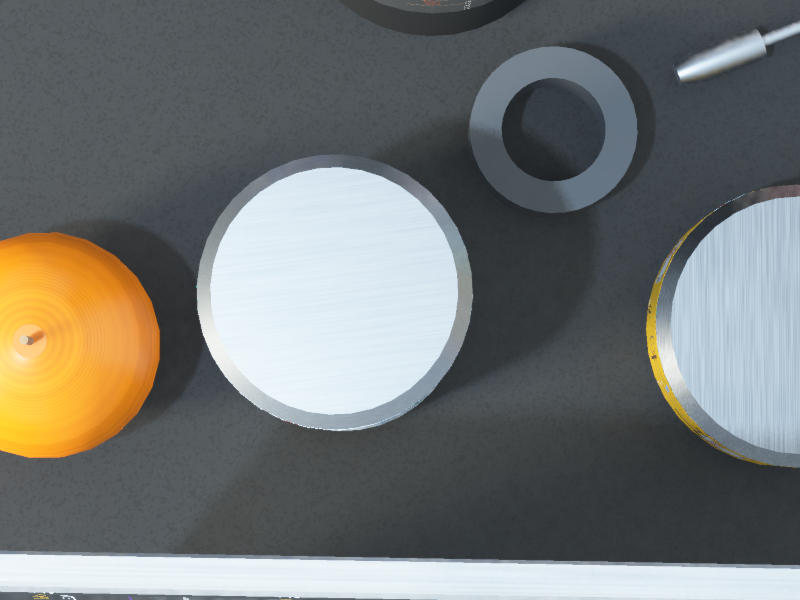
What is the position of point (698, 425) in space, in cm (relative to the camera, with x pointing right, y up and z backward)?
(8.9, -3.8, -69.0)

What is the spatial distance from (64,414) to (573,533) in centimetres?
16.5

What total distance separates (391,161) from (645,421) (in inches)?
4.49

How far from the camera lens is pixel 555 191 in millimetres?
707

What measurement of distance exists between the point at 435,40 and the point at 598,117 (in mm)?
57

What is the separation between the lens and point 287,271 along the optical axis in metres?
0.614

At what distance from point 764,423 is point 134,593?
0.780 ft

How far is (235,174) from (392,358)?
0.445ft

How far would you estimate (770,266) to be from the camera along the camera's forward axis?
2.261 feet

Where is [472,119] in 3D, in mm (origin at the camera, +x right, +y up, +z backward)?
(22, 55, -708)

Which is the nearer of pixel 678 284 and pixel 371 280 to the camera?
pixel 371 280

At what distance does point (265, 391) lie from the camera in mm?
612

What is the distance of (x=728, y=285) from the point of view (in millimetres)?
689

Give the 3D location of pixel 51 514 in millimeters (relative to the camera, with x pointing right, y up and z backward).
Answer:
(-109, -67, -720)

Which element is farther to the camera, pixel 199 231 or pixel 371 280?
pixel 199 231

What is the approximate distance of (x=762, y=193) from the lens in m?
0.693

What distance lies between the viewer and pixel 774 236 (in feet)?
2.263

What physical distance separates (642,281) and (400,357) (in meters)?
0.137

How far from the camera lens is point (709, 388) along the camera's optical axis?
2.254 feet

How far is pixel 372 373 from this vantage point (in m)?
0.612
